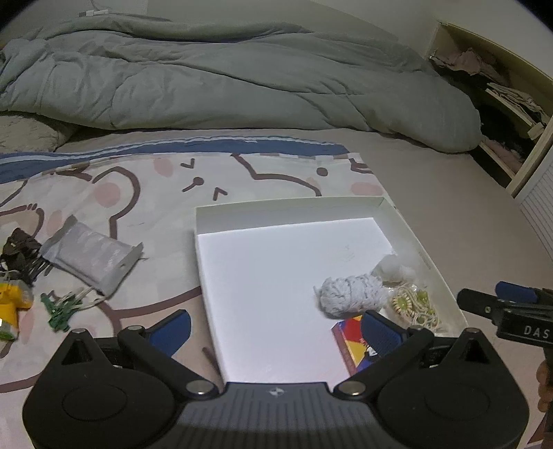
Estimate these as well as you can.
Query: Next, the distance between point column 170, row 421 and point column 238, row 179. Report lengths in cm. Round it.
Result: 40 cm.
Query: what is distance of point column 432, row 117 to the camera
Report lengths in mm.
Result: 736 mm.
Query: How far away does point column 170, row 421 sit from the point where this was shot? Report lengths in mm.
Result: 46 mm.
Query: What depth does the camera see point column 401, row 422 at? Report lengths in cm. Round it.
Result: 4 cm.
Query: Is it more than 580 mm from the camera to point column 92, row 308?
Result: Nope.
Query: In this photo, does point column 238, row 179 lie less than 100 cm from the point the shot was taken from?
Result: Yep.
